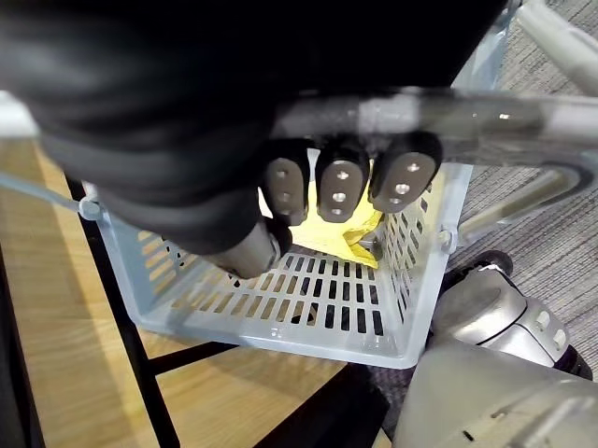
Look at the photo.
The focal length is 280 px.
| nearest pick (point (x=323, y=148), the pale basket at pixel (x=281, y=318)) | Point (x=323, y=148) |
